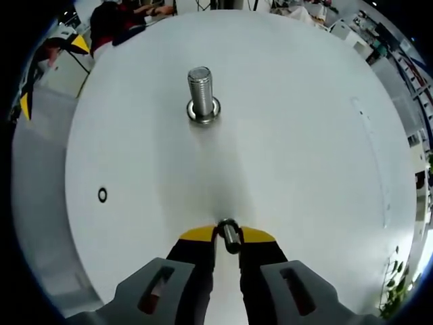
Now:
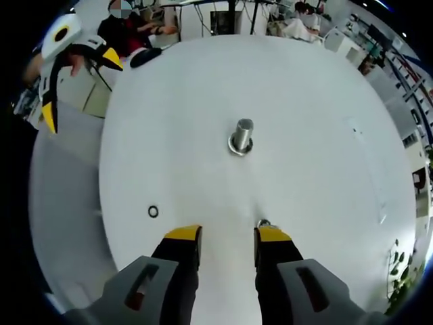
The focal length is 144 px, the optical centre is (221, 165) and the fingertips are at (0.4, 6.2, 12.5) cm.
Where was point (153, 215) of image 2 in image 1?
[102, 199]
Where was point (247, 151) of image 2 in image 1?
[212, 118]
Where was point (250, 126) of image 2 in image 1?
[205, 74]
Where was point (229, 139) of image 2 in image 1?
[190, 103]
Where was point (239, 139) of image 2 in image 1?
[196, 100]
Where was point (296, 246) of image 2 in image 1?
[280, 246]
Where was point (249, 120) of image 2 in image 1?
[204, 67]
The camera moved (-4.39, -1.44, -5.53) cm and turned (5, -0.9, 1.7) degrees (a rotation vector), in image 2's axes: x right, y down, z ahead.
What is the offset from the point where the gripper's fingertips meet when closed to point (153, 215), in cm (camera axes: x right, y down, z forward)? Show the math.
Match in image 1: (102, 199)
Lens distortion: too large to triangulate
Estimated depth ≈ 18.4 cm
Right of the camera ≈ -9.9 cm
Down from the camera ≈ 7.3 cm
Offset = (right, down, depth) - fingertips = (-9.9, 7.3, 18.4) - (0.4, 6.2, 12.5) = (-10.3, 1.1, 5.9) cm
Would the fingertips close on that exact spot? no
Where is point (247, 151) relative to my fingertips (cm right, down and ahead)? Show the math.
Match in image 1: (212, 118)
Lens distortion: small
Corrected for the turn = (212, 118) rotated by (-5, 0.9, -1.7) degrees = (213, 132)
Shift in x = 213 - 247 = -34 px
Pixels from centre = 213 - 221 = -8 px
Depth = (focal length · move right - pixels from centre · move ahead) / shift = (144 · (-4.39) - (-8) · (-5.53)) / (-34) = (-632.16 - 44.24) / (-34) = -676.4 / (-34) = 19.9 cm
Right of the camera = (x - centre x) · depth / focal length = (247 - 221) · 19.9 / 144 = 3.6 cm
Down from the camera = (y - centre y) · depth / focal length = (151 - 165) · 19.9 / 144 = -1.9 cm
Offset = (right, down, depth) - fingertips = (3.6, -1.9, 19.9) - (0.4, 6.2, 12.5) = (3.2, -8.1, 7.4) cm
Would the fingertips close on that exact spot? no
